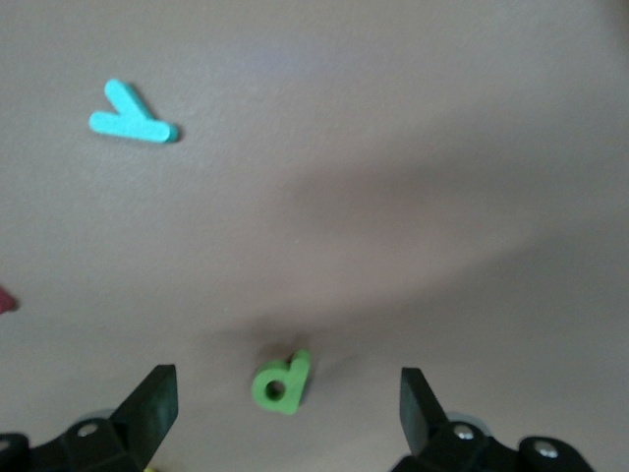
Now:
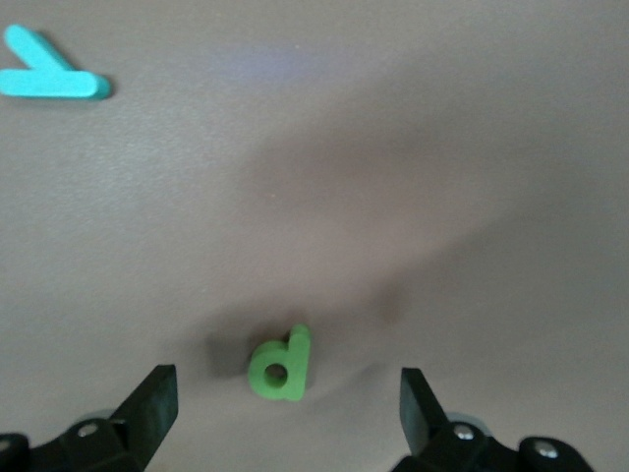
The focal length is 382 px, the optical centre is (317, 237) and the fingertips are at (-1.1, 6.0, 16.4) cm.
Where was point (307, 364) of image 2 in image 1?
[303, 385]
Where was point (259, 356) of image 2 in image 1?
[264, 372]
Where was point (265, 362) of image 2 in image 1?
[268, 378]
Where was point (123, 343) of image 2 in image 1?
[150, 342]
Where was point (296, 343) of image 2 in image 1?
[297, 366]
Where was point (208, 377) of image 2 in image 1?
[218, 383]
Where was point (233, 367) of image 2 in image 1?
[240, 377]
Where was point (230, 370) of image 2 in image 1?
[237, 379]
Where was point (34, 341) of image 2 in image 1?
[75, 330]
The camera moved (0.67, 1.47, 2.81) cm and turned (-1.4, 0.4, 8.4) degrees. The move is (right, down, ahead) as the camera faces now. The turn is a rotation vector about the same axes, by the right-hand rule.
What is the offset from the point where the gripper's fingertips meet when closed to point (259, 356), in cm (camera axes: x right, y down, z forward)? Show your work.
Same point in image 1: (264, 372)
Lens distortion: small
Without the rotation = (264, 372) rotated by (1.4, -0.4, -8.4) degrees = (281, 368)
Shift in x = 281 − 259 = 22 px
Pixels from centre = 281 − 317 = -36 px
Depth = (focal length × move right − pixels from centre × move ahead) / shift = (382 × 0.67 − (-36) × 2.81) / 22 = (255.94 − (-101.16)) / 22 = 357.1 / 22 = 16.2 cm
Right of the camera = (x − centre x) × depth / focal length = (259 − 317) × 16.2 / 382 = -2.5 cm
Down from the camera = (y − centre y) × depth / focal length = (356 − 237) × 16.2 / 382 = 5.0 cm
Offset = (right, down, depth) − fingertips = (-2.5, 5.0, 16.2) − (-1.1, 6.0, 16.4) = (-1.4, -1.0, -0.2) cm
Would the fingertips close on that exact spot? yes
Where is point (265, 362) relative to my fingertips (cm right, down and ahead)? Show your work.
Same point in image 1: (268, 378)
Lens distortion: small
Without the rotation = (268, 378) rotated by (1.4, -0.4, -8.4) degrees = (286, 373)
Shift in x = 286 − 265 = 21 px
Pixels from centre = 286 − 317 = -31 px
Depth = (focal length × move right − pixels from centre × move ahead) / shift = (382 × 0.67 − (-31) × 2.81) / 21 = (255.94 − (-87.11)) / 21 = 343.05 / 21 = 16.3 cm
Right of the camera = (x − centre x) × depth / focal length = (265 − 317) × 16.3 / 382 = -2.2 cm
Down from the camera = (y − centre y) × depth / focal length = (362 − 237) × 16.3 / 382 = 5.3 cm
Offset = (right, down, depth) − fingertips = (-2.2, 5.3, 16.3) − (-1.1, 6.0, 16.4) = (-1.1, -0.7, -0.1) cm
Would the fingertips close on that exact spot? yes
